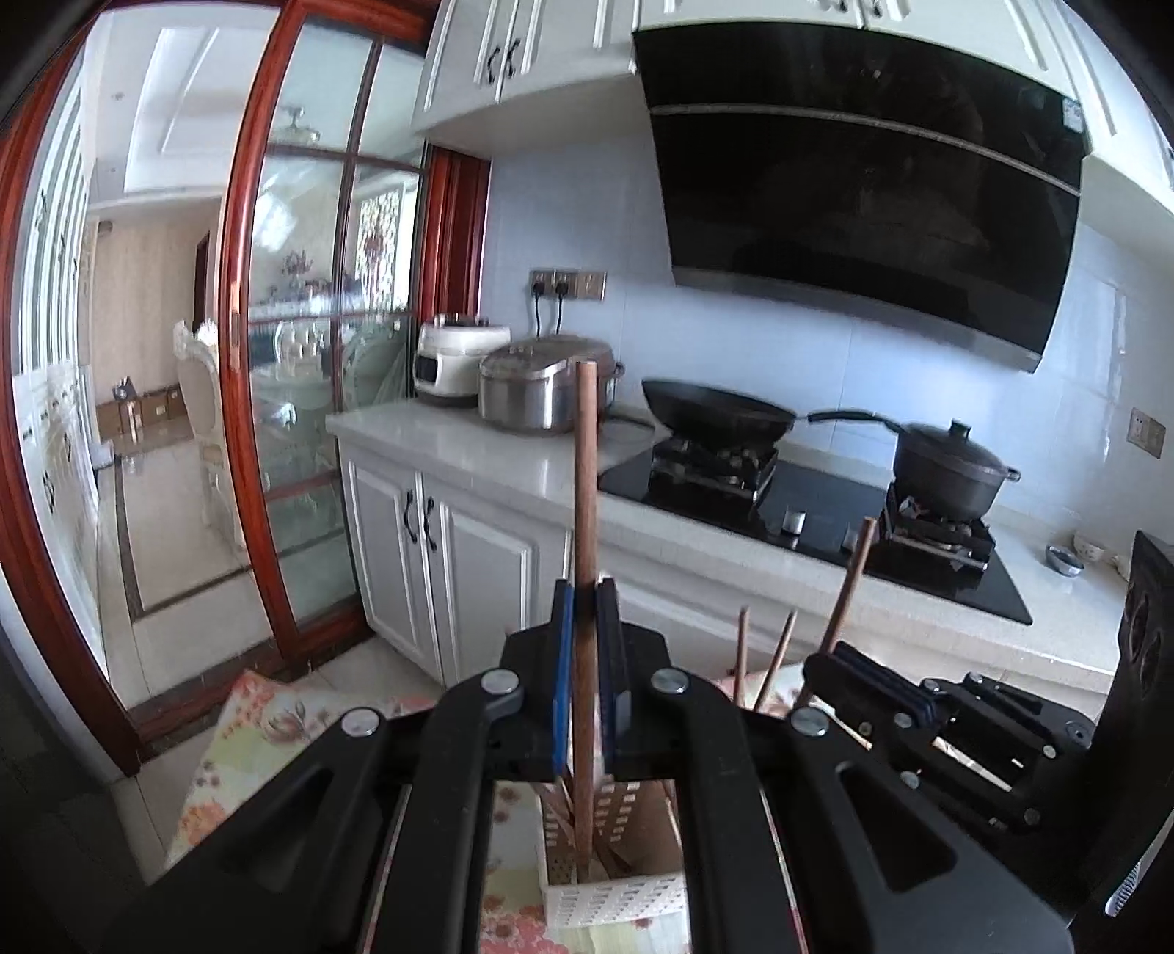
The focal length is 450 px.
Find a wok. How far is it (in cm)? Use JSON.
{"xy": [715, 419], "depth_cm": 72.8}
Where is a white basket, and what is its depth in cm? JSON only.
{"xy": [633, 816], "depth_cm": 24.9}
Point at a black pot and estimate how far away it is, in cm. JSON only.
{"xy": [952, 475], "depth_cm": 55.4}
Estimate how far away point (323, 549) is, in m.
1.322
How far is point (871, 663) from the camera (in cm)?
13.5
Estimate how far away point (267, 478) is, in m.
1.085
